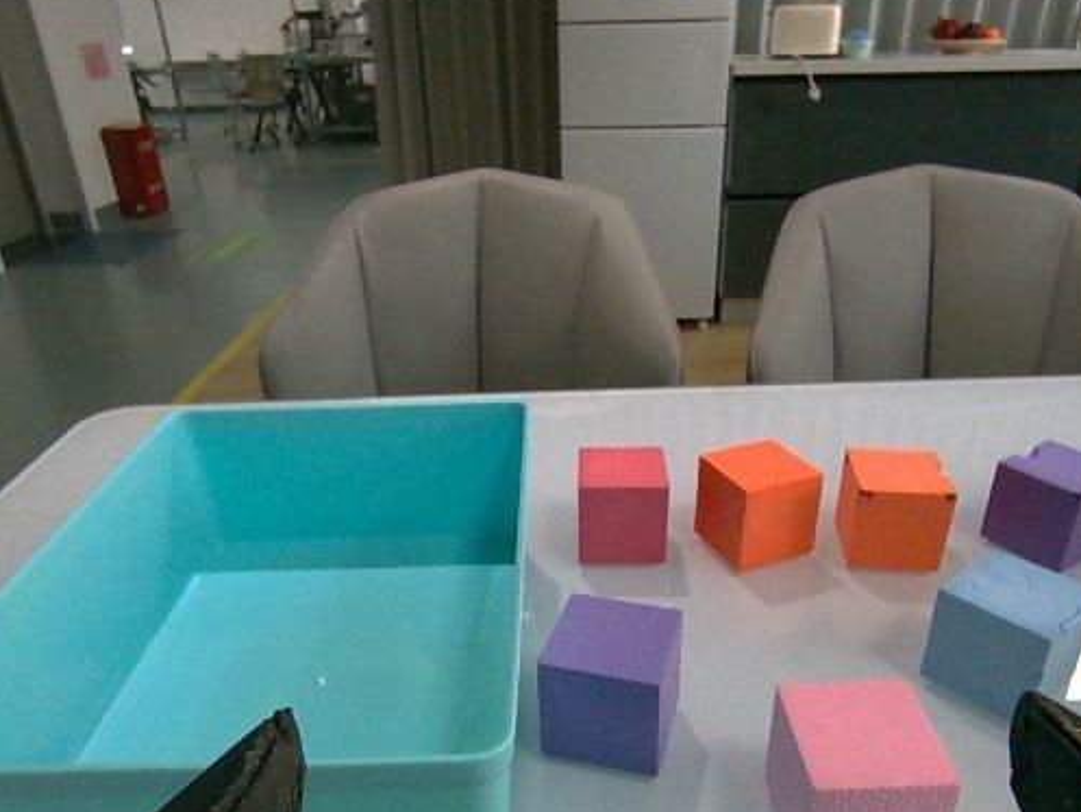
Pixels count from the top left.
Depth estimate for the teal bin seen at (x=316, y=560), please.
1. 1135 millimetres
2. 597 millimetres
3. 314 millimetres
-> 2
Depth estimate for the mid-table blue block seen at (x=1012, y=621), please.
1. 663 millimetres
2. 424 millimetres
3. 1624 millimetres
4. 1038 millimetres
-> 2
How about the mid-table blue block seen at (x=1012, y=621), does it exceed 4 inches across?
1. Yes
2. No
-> 2
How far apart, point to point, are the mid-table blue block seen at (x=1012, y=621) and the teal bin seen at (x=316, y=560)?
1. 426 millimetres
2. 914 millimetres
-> 1
